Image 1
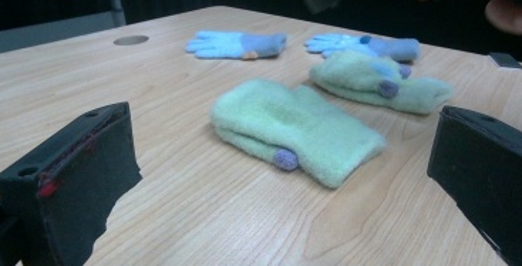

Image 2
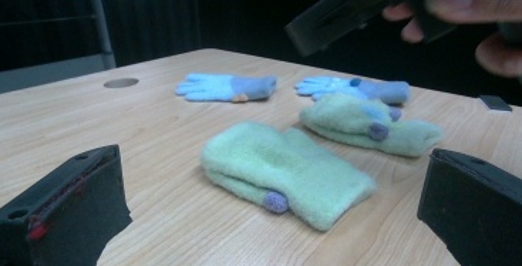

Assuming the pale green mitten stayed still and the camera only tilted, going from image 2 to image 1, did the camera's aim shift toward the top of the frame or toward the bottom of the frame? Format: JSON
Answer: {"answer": "toward the bottom of the frame"}
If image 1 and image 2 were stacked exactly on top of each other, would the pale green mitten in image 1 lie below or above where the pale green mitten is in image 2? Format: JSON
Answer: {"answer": "above"}
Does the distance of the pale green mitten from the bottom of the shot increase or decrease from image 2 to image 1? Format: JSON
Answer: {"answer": "increase"}
